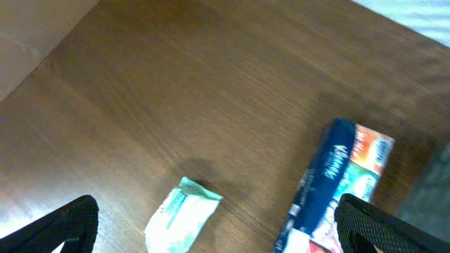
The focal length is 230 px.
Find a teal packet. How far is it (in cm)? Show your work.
Pixel: (177, 221)
Edges: (159, 206), (198, 232)
Size in the image = √((198 - 159)² + (232 - 206)²) = 47 px
True size ≈ 6.4 cm
Depth = focal length · true size / size in the image = 230 · 6.4 / 47 = 31.3 cm
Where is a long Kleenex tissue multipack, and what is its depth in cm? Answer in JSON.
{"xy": [344, 171], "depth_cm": 27.5}
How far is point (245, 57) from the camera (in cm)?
39.6
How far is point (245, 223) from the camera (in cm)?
32.9
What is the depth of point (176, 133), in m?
0.37
